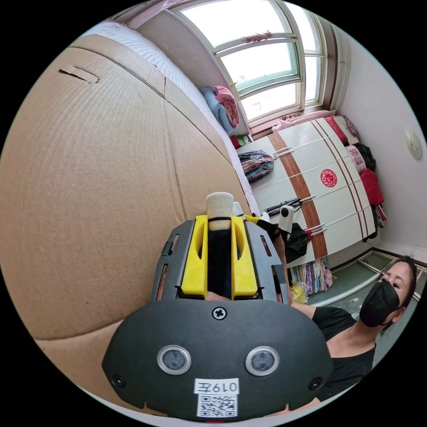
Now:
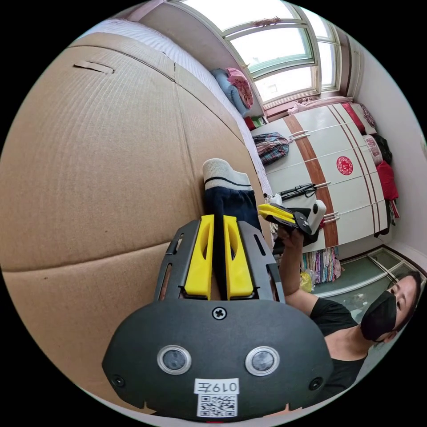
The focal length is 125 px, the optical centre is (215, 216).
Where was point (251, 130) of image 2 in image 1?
[237, 149]
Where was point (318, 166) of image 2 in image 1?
[302, 180]
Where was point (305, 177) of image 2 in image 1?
[290, 193]
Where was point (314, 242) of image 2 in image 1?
[303, 255]
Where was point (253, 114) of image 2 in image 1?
[239, 132]
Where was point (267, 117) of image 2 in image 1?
[252, 135]
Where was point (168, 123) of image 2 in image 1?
[155, 148]
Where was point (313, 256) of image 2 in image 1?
[303, 269]
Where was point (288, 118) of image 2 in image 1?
[273, 135]
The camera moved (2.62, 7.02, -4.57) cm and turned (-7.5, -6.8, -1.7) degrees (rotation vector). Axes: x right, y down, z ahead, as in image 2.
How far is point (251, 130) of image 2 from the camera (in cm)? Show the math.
In image 1: (237, 149)
Lens distortion: too large to triangulate
Depth by eye ≈ 286.4 cm
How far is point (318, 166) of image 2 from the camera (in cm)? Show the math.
In image 1: (302, 180)
Lens distortion: too large to triangulate
Depth by eye ≈ 217.7 cm
